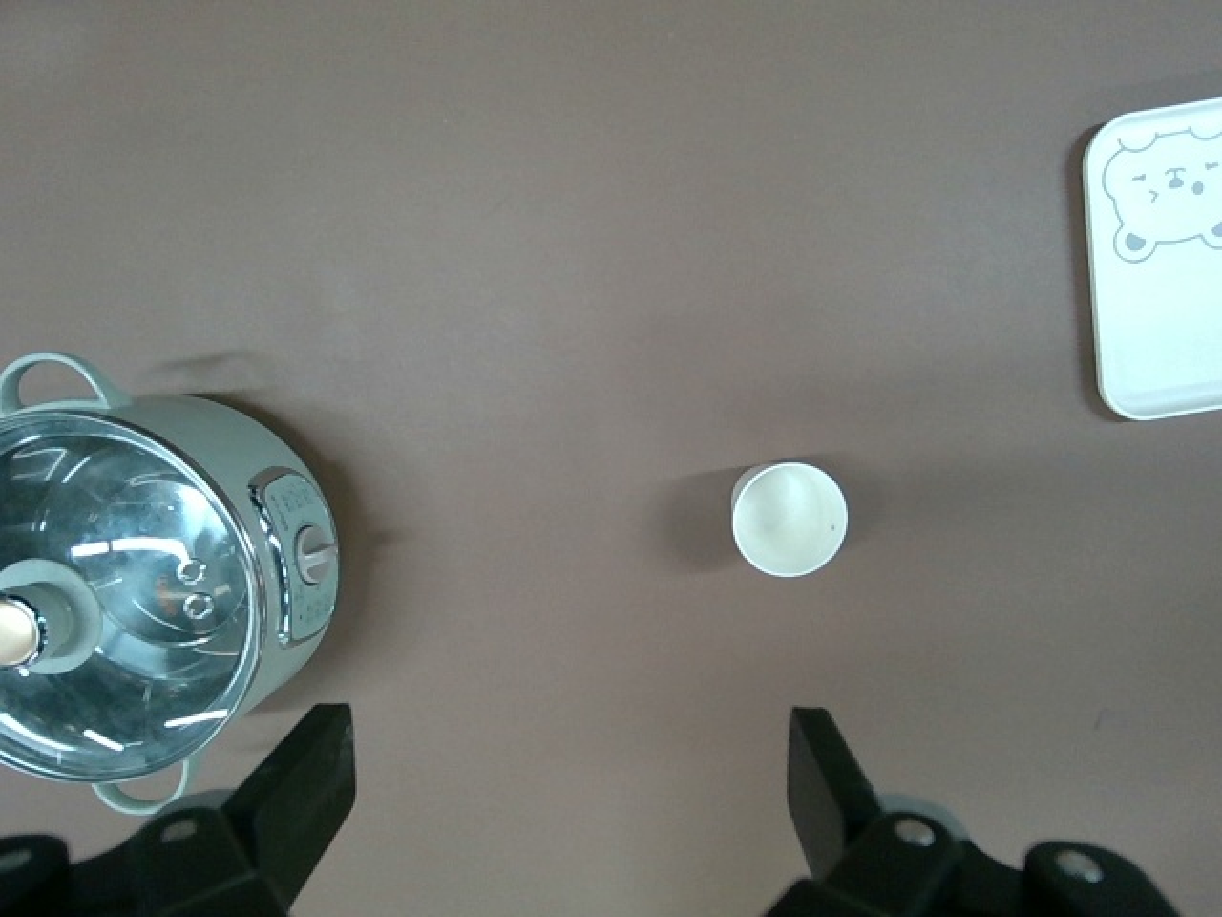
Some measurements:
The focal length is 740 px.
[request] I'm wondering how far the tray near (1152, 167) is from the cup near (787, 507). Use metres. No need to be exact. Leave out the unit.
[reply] 0.37
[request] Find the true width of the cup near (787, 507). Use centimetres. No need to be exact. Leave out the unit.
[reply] 8
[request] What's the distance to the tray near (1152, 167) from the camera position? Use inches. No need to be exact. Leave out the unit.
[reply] 21
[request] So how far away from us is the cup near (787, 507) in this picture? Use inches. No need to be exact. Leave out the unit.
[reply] 19
